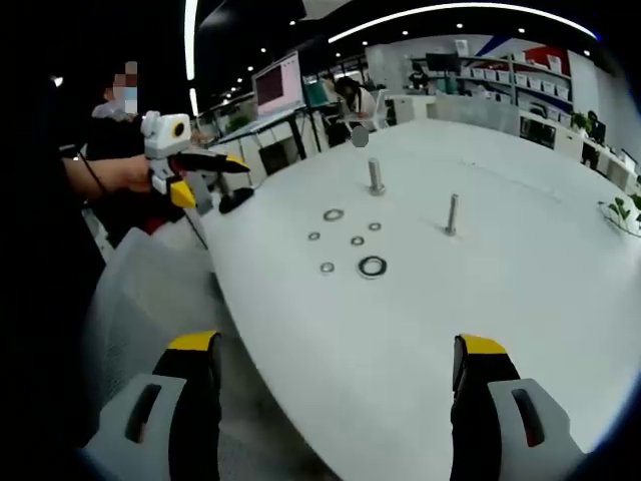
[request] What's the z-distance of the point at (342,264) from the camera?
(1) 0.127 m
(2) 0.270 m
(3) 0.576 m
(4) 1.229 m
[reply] (2)
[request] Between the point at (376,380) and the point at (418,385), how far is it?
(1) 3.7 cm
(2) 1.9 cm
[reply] (1)
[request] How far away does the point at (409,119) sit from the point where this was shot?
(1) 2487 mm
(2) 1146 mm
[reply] (1)
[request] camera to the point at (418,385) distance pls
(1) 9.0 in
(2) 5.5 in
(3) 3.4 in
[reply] (2)
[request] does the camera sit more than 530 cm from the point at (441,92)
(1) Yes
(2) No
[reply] (2)
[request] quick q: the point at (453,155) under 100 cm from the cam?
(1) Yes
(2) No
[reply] (1)
